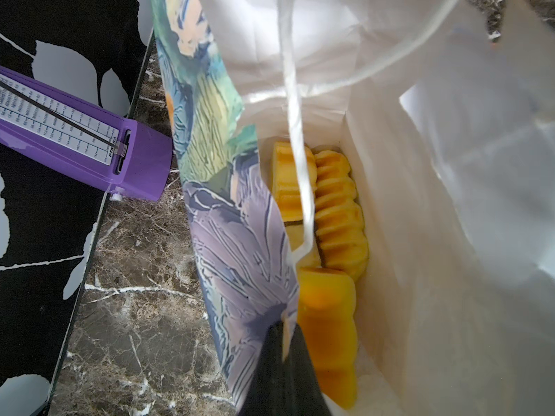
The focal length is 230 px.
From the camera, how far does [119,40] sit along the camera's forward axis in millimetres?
394

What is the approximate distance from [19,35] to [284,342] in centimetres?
42.9

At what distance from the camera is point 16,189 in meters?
0.294

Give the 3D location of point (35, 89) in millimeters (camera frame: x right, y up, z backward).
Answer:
(-221, 102, -210)

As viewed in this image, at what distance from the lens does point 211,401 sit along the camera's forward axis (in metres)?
0.295

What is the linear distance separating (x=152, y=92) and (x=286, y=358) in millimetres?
429

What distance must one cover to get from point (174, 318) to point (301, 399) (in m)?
0.304

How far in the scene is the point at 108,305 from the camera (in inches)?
12.96

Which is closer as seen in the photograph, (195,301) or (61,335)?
(195,301)

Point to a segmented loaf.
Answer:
(329, 317)

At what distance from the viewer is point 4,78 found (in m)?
0.191

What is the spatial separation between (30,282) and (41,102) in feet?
0.822

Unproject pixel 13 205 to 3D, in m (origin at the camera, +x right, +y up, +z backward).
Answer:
(-0.331, 0.003, -0.294)

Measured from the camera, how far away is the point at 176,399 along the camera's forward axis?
300 millimetres

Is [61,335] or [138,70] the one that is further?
[138,70]

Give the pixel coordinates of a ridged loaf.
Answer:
(339, 216)

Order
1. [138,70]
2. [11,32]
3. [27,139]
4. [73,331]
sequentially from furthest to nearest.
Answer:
[138,70] > [73,331] > [11,32] > [27,139]

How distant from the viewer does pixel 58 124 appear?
0.228 metres

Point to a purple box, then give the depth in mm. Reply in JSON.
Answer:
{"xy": [59, 125], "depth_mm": 229}

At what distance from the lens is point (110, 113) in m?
0.279
